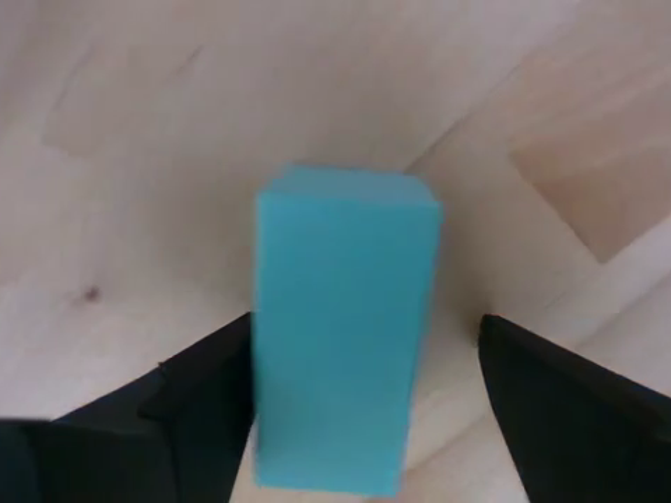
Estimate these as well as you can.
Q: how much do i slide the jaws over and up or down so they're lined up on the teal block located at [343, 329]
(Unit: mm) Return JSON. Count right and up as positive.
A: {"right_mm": -8, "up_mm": 16}
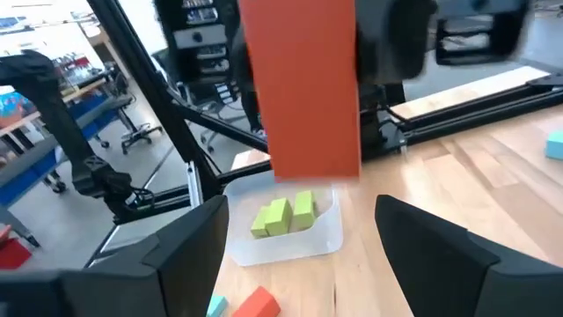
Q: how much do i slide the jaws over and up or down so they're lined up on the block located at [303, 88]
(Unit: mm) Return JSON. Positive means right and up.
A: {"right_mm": -4, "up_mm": 45}
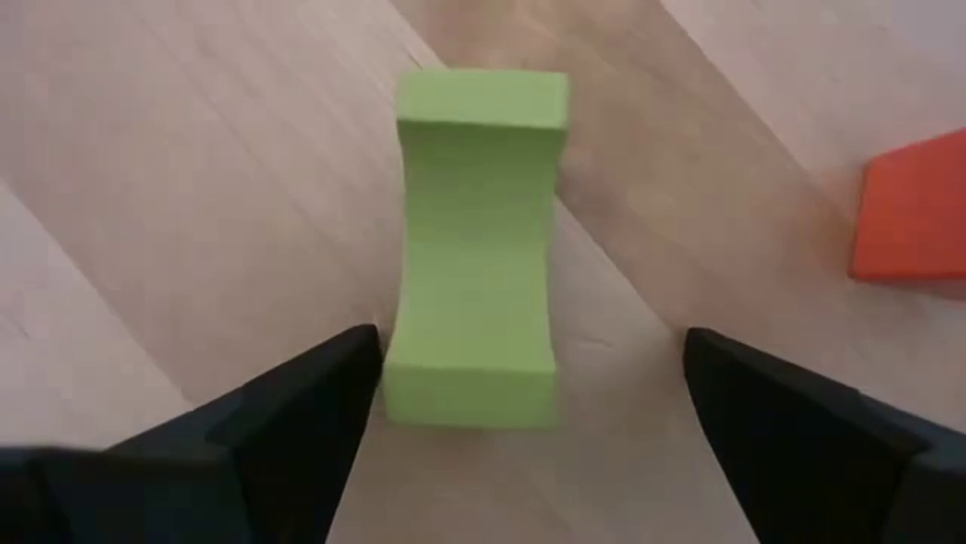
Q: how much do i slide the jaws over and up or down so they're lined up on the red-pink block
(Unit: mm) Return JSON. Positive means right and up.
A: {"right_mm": 77, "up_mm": 33}
